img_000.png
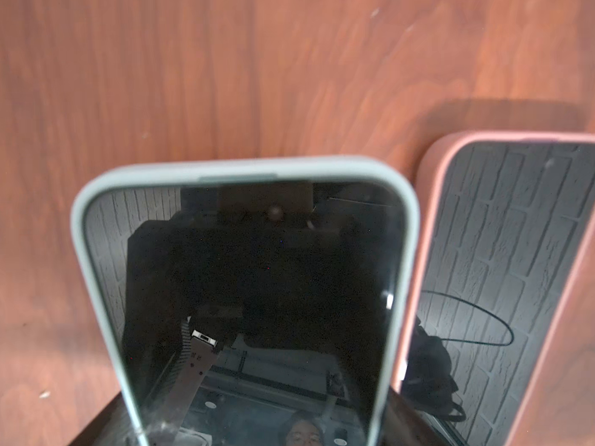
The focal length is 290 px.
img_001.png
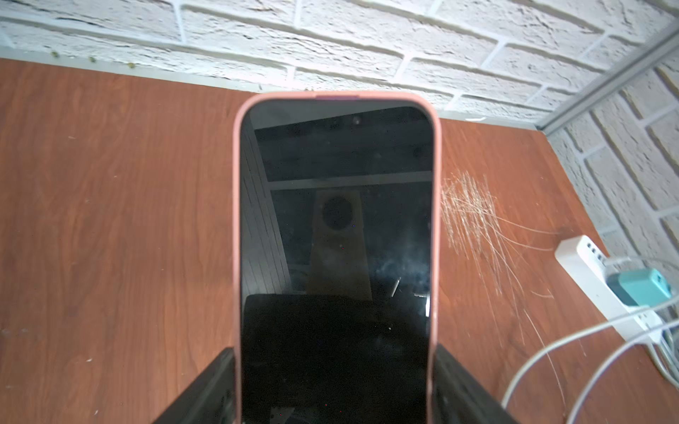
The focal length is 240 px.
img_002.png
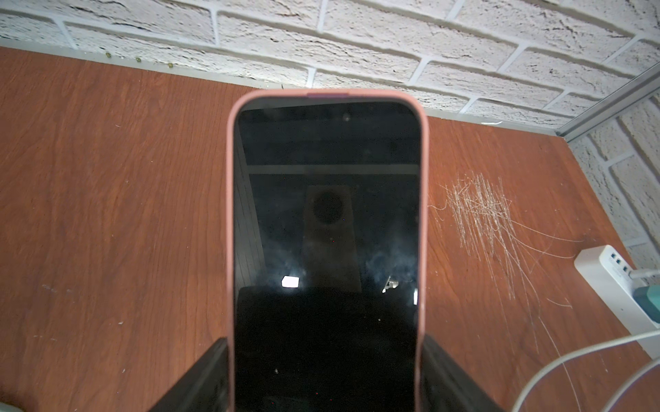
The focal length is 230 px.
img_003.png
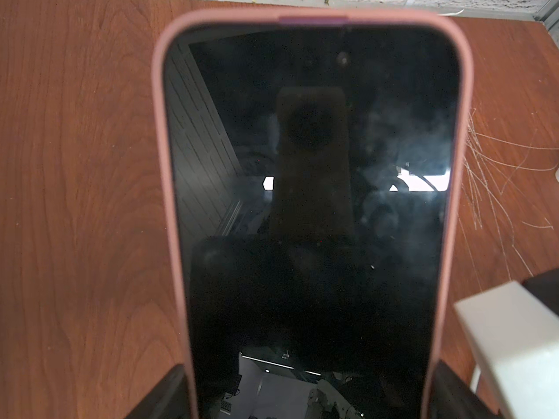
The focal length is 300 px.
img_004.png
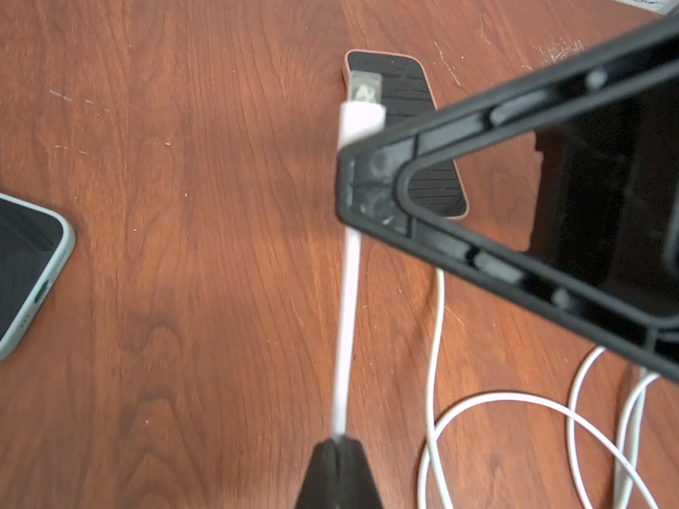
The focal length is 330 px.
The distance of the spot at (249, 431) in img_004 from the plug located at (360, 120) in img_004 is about 15.4 cm.
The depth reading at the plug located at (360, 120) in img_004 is 6.8 cm.
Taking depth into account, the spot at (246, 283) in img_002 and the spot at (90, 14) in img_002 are 40.2 cm apart.
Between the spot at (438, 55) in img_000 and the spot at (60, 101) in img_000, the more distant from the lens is the spot at (438, 55) in img_000.
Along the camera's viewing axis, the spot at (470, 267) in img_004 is 7.0 cm out.
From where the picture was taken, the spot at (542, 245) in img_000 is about 13.0 cm away.
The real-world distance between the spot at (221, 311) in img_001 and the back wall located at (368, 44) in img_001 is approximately 36.2 cm.
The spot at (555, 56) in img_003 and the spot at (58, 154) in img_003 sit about 64.8 cm from each other.
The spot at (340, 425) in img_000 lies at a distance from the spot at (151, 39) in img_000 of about 11.0 cm.
